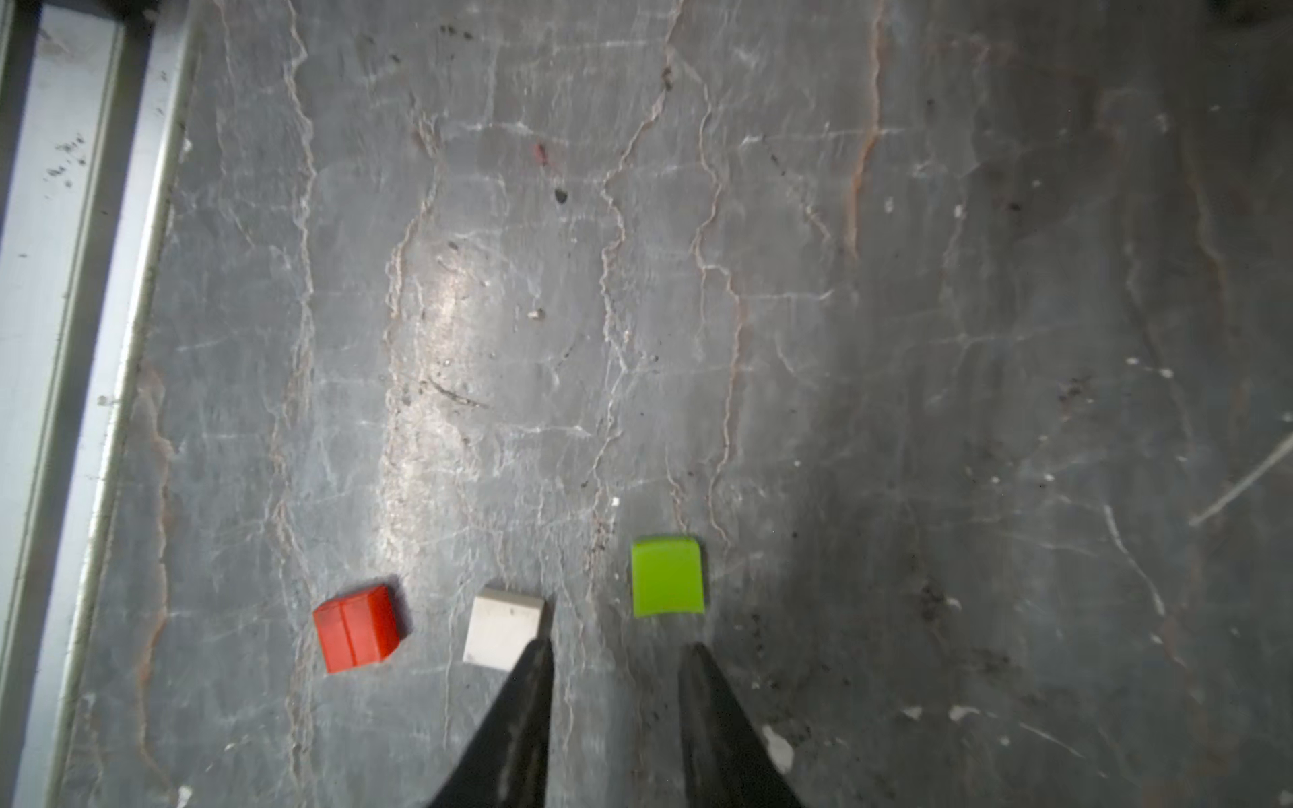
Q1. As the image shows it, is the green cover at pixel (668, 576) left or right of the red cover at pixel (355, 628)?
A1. right

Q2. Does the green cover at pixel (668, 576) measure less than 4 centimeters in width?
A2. yes

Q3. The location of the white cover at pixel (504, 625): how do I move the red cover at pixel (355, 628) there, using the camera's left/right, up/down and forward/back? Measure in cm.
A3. 3.8 to the right / 0.1 up / 0.0 forward

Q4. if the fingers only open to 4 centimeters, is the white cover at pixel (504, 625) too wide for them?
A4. no

